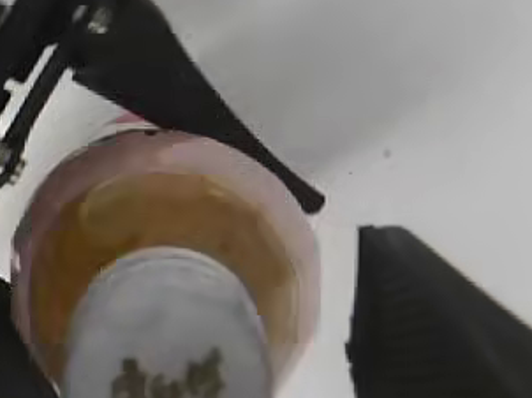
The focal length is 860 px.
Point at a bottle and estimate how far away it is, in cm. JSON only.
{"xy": [166, 268], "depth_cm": 11.7}
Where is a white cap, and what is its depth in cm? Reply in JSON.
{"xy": [169, 375], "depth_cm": 10.9}
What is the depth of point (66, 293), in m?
0.149
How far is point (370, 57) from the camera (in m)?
0.331
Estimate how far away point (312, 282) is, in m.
0.163
